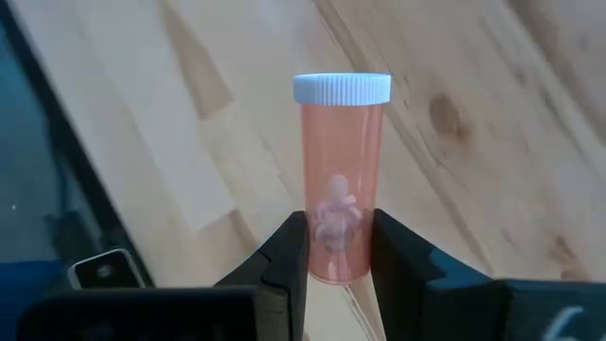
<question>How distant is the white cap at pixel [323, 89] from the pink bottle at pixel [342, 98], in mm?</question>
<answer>6</answer>
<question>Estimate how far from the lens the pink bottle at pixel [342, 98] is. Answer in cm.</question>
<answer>7.9</answer>
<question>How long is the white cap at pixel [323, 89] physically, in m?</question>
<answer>0.027</answer>
